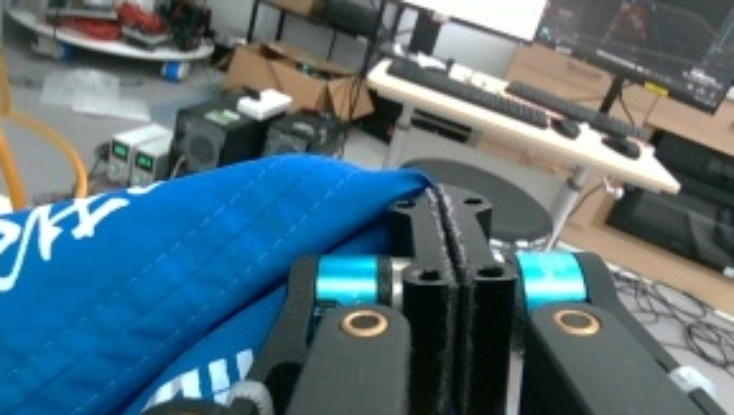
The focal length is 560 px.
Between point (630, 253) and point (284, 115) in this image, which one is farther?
point (630, 253)

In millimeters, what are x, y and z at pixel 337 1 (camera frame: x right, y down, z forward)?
(-157, -1115, 3002)

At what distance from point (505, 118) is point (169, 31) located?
7.167 ft

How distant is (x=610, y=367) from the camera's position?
61 mm

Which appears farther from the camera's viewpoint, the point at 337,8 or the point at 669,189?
the point at 337,8

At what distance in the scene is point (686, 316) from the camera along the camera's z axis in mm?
2176

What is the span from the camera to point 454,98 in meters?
1.412

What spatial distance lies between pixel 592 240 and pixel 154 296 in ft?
8.407

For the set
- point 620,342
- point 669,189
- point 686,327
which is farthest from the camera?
point 686,327

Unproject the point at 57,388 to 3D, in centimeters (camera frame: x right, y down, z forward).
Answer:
(-6.0, 3.5, 10.7)

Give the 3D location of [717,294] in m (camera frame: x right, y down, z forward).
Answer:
(1.496, 0.370, 2.320)

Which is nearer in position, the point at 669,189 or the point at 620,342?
the point at 620,342

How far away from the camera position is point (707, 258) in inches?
92.08

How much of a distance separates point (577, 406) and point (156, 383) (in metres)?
0.087

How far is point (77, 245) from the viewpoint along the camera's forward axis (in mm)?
124

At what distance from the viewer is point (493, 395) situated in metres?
0.087

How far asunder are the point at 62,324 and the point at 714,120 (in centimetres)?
249.5

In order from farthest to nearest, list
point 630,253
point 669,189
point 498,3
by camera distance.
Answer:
1. point 630,253
2. point 498,3
3. point 669,189

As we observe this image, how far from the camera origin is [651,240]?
94.64 inches

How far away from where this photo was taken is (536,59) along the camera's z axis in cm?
229.4

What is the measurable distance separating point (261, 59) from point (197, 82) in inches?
21.35

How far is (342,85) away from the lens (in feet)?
8.827

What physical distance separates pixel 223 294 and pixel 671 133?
8.172ft
